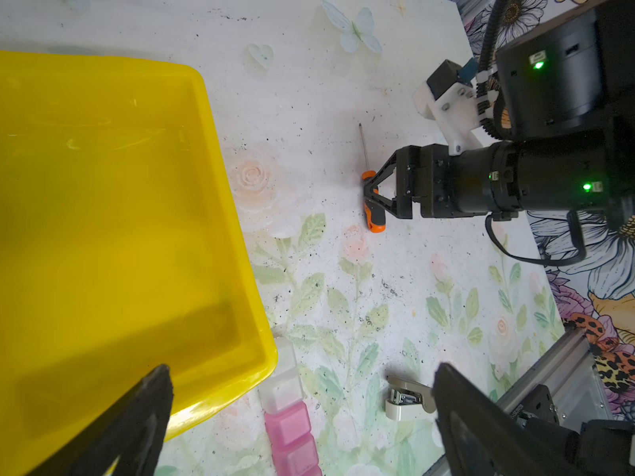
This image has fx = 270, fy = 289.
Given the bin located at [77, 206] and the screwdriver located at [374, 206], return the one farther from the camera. The screwdriver
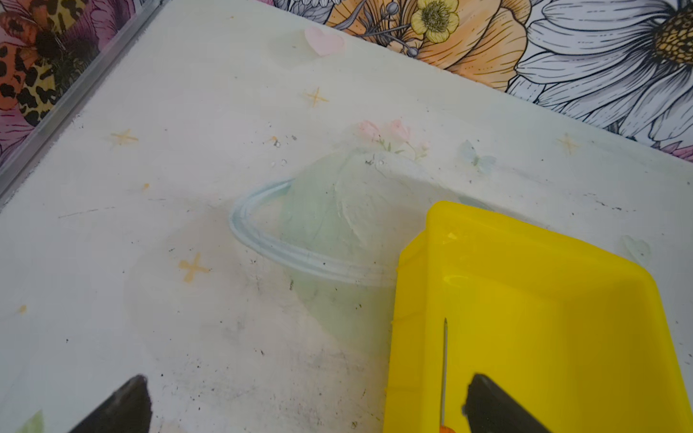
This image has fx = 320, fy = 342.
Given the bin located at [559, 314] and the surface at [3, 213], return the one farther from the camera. The bin located at [559, 314]
